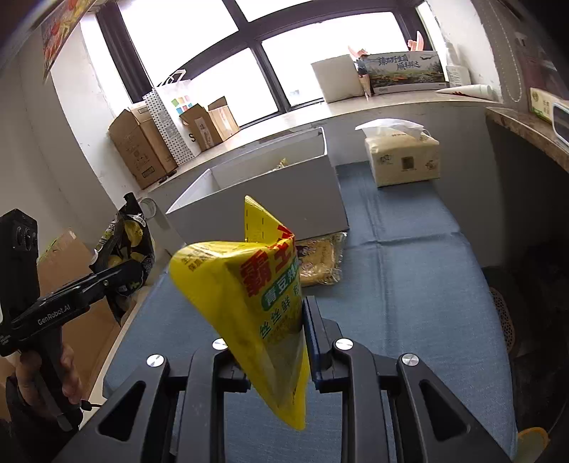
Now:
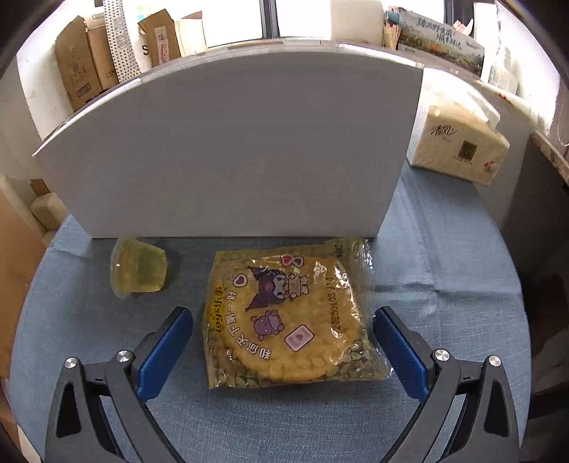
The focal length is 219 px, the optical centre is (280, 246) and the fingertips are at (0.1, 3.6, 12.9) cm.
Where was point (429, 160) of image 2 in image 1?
[386, 180]
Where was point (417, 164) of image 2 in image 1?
[380, 185]
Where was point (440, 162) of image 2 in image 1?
[393, 178]
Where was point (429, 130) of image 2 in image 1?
[376, 163]
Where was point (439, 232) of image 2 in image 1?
[387, 217]
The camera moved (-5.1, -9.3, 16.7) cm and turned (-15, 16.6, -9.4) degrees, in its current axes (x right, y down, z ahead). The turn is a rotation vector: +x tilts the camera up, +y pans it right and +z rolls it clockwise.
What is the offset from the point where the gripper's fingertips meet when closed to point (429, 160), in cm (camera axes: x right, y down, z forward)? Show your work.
Same point in image 1: (386, 180)
Lens distortion: too large to triangulate
Depth ≈ 18.8 cm
Right of the camera ≈ 16.6 cm
Down from the camera ≈ -9.5 cm
From the fingertips = (right, down, depth) - fingertips = (16.6, -9.5, 18.8) - (0.1, 3.6, 12.9) = (16.5, -13.1, 5.9) cm
If I closed now, would that point be between the fingertips? no
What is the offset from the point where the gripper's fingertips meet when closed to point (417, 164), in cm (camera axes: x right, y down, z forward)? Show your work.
Same point in image 1: (380, 185)
Lens distortion: too large to triangulate
Depth ≈ 19.9 cm
Right of the camera ≈ 15.5 cm
Down from the camera ≈ -9.2 cm
From the fingertips = (right, down, depth) - fingertips = (15.5, -9.2, 19.9) - (0.1, 3.6, 12.9) = (15.4, -12.8, 7.0) cm
If I closed now, would that point be between the fingertips? no
